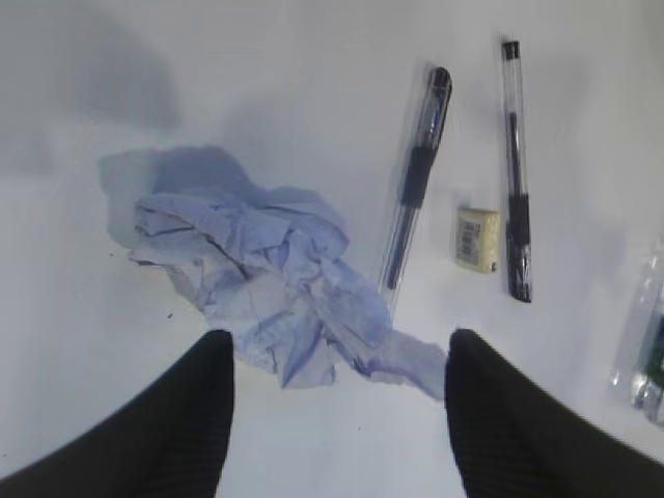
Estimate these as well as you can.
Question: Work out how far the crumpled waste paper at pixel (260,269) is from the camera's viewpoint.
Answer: roughly 0.188m

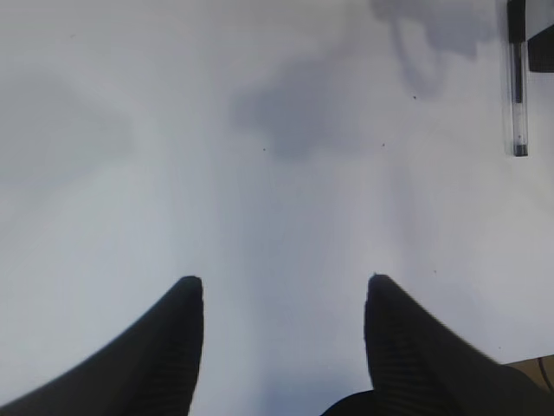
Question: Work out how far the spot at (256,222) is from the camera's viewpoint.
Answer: roughly 0.285m

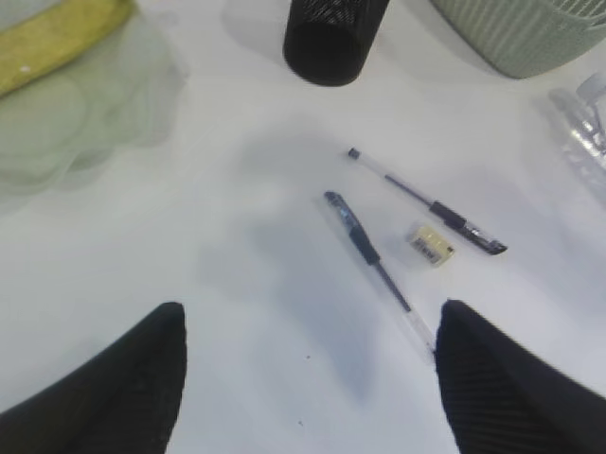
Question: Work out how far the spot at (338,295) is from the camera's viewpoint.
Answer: roughly 0.335m

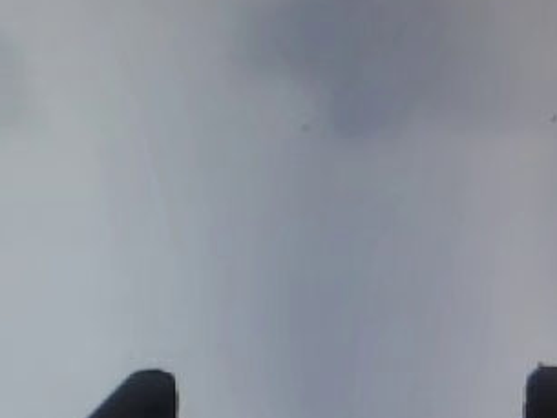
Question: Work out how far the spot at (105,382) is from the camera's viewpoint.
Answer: roughly 0.281m

